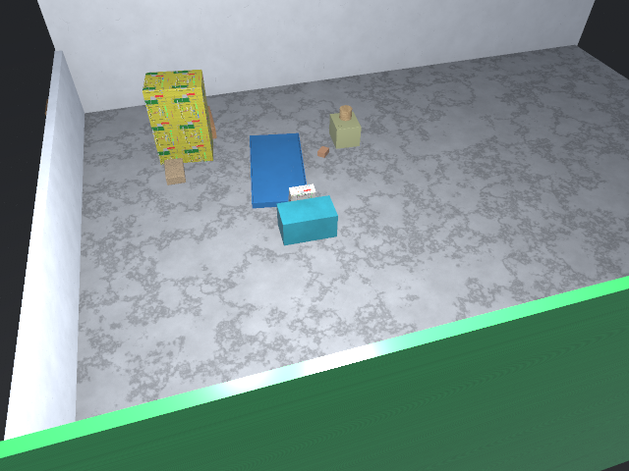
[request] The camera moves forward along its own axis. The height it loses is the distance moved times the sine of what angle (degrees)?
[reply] 45
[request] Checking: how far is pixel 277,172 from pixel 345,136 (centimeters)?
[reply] 22.2
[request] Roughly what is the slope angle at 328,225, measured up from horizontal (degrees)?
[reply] 90
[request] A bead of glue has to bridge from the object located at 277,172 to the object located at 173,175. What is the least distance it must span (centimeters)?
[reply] 16.9
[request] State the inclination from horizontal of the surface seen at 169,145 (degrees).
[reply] 90
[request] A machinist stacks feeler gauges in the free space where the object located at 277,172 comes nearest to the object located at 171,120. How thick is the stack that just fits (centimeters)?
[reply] 10.2
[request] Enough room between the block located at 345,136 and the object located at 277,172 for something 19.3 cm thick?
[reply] no
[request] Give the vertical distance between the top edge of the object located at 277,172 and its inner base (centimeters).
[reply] 1.5
